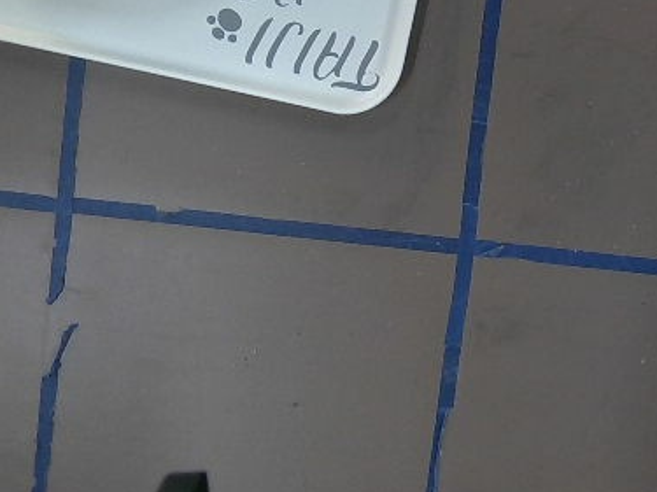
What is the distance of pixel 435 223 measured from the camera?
493 mm

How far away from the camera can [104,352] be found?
513mm

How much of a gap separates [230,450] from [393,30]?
276 mm

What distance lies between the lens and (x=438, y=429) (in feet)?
1.678

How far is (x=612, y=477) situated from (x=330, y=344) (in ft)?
0.641

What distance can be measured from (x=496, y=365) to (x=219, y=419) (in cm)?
17.4

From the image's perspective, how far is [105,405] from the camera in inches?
20.40

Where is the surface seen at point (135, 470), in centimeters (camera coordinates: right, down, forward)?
(-11.8, 13.8, 52.4)

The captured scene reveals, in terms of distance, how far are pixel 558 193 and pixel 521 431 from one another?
150 millimetres

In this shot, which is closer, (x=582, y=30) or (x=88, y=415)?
(x=582, y=30)

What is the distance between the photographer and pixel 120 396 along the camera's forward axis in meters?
0.517

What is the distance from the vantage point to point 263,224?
499 mm

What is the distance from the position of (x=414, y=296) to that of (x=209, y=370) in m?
0.133

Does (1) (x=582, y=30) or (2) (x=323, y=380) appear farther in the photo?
(2) (x=323, y=380)

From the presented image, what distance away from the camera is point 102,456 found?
1.716 feet

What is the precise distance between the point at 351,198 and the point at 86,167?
0.524ft

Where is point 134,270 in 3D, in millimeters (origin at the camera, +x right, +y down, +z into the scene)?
(-117, 14, 506)

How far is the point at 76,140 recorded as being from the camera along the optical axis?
49.9 centimetres

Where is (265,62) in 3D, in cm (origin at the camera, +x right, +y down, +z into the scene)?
(-3.8, -11.0, 48.4)

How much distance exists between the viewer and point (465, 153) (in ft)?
1.594

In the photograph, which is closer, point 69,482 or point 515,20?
point 515,20
